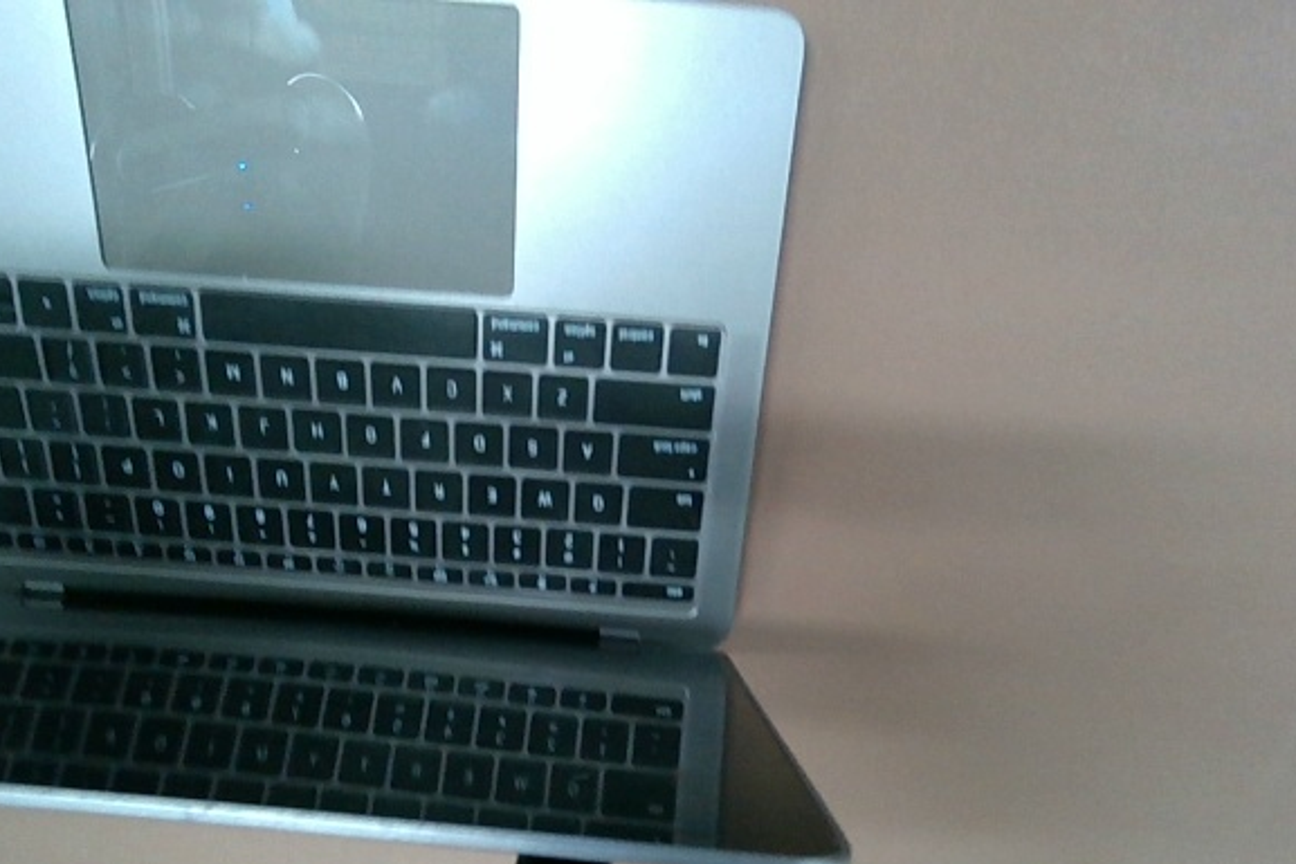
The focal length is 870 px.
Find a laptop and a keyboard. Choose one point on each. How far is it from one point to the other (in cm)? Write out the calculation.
Laptop: pixel (340, 326), depth ≈ 29.1 cm
Keyboard: pixel (234, 432), depth ≈ 30.5 cm
Gap across the image ≈ 5.4 cm
Depth gap = 30.5 - 29.1 = 1.4 cm
Straight-line distance = √(gap across the image² + depth gap²) = √(5.4² + 1.4²) = 5.6 cm
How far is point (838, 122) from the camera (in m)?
0.272
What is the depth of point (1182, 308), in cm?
28.9
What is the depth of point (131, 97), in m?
0.268
